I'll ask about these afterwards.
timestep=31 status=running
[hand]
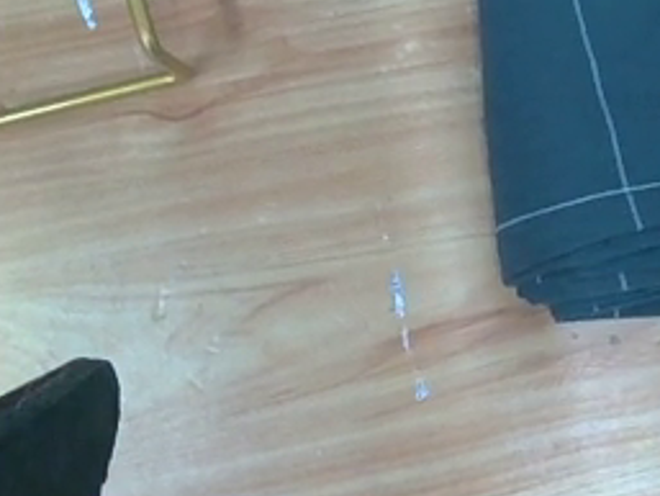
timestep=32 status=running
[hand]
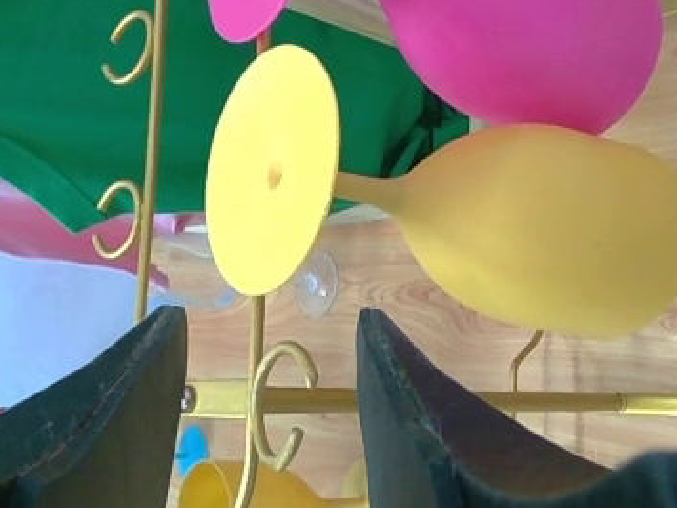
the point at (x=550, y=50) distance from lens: 288 mm
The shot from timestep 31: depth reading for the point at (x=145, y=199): 335 mm
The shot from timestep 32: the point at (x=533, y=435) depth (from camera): 86 mm
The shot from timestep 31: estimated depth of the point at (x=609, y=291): 293 mm
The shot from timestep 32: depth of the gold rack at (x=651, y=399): 437 mm
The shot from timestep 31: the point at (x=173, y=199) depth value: 334 mm
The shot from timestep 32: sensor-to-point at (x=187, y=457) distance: 927 mm
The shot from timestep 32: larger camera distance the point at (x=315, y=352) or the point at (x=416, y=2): the point at (x=315, y=352)
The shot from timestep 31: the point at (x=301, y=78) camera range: 329 mm
